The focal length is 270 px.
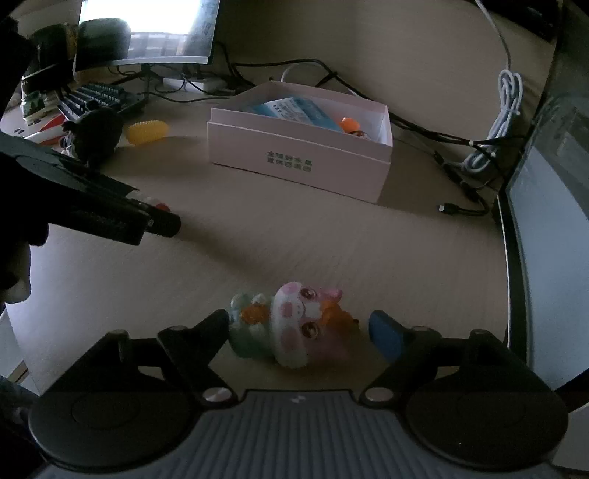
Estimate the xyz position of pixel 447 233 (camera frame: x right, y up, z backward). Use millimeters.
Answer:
(166, 19, -277)

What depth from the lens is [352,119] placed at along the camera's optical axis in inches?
14.69

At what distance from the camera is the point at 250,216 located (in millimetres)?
248

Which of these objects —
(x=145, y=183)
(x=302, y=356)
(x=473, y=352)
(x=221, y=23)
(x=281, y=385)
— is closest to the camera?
(x=473, y=352)

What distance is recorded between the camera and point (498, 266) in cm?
25.1

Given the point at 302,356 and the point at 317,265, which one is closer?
the point at 302,356

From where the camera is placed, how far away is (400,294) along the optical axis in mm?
208

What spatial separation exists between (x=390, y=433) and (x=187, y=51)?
0.598m

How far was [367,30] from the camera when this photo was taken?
35.9 centimetres

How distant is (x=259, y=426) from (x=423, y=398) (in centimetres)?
3.8

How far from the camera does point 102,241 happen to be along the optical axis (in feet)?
0.657

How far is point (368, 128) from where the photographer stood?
40.8 centimetres

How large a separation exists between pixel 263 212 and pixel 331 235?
0.220 feet

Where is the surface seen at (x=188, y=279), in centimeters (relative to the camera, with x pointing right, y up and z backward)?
(-8.1, -2.1, -19.1)

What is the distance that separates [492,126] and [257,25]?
49.9 cm

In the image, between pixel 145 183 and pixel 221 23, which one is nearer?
pixel 145 183

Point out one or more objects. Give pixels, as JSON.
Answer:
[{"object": "monitor", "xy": [552, 221]}]

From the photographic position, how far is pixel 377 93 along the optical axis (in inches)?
16.81
